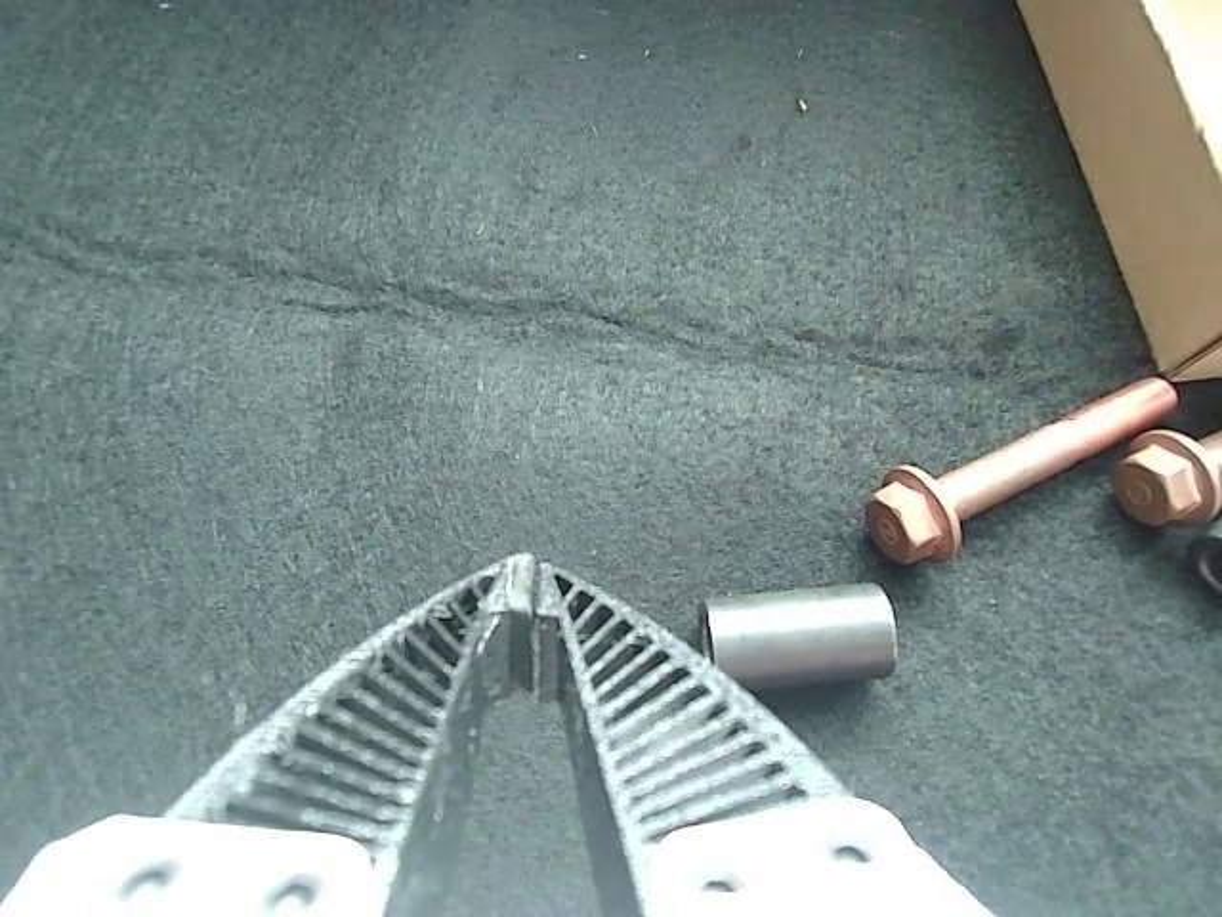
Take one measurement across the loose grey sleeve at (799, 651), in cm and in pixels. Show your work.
Actual size: about 1.6 cm
Opposite edges: (793, 591), (804, 686)
Size in the image = sqrt((804 - 793)^2 + (686 - 591)^2) = 96 px
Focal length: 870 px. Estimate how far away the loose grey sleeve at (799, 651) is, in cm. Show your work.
Depth = focal length * actual size / size in the image = 870 * 1.6 / 96 = 14.5 cm
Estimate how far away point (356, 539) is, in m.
0.168
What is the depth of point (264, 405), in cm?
17.9
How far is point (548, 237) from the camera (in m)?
0.197
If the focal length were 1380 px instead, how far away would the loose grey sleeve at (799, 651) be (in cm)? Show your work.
Depth = focal length * actual size / size in the image = 1380 * 1.6 / 96 = 23.0 cm
